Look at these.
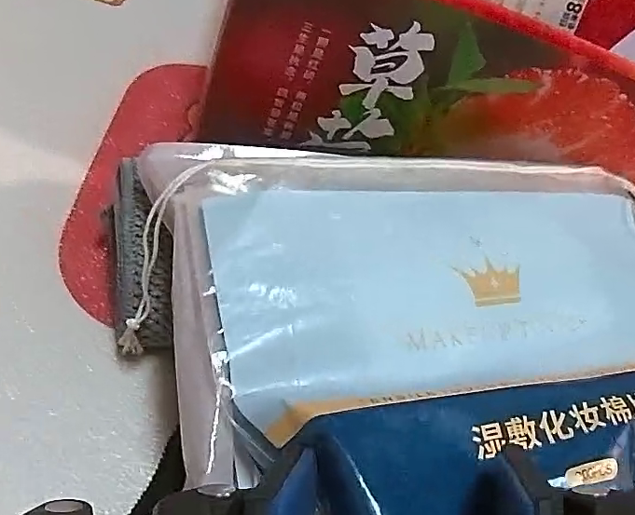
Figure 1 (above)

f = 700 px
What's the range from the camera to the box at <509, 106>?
26.0 centimeters
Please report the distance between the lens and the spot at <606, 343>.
20.2 centimeters
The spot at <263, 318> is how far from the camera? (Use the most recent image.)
17.9 centimeters
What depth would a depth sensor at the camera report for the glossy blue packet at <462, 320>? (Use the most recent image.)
18.9 centimeters
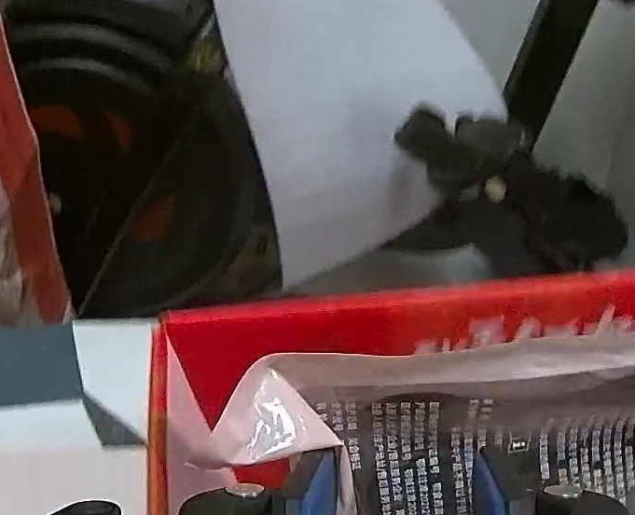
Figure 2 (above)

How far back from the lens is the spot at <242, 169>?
85.6 centimeters
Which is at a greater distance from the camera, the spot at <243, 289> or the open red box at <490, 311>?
The spot at <243, 289>
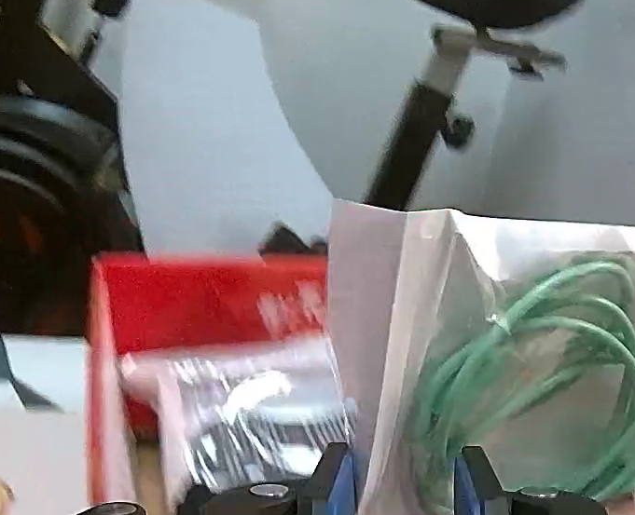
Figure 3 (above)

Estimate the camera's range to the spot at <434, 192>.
136.0 centimeters
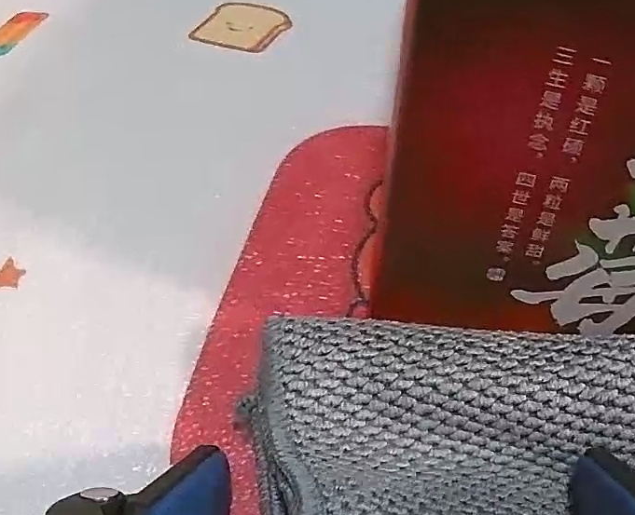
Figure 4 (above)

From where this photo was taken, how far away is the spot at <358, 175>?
24.5 centimeters
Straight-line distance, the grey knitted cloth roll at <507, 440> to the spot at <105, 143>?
18.1 centimeters
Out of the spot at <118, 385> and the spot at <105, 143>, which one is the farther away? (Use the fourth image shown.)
The spot at <105, 143>
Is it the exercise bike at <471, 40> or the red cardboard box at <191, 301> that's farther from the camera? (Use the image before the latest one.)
The exercise bike
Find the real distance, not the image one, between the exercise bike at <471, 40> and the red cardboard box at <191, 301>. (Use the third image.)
71.3 centimeters
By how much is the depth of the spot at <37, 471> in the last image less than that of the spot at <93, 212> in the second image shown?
73.2 centimeters
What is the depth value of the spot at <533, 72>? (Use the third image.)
98.7 centimeters
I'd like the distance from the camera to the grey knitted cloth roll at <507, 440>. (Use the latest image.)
15.0 centimeters
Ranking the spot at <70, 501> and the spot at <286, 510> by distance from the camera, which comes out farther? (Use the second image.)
The spot at <70, 501>
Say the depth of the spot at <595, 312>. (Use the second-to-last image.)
15.4 centimeters
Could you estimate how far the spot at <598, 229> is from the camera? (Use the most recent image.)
14.3 centimeters
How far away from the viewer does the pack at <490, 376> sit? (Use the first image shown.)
17.9 centimeters
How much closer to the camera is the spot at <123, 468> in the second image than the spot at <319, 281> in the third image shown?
6.6 centimeters
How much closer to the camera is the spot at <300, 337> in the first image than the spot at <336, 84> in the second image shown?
56.9 centimeters
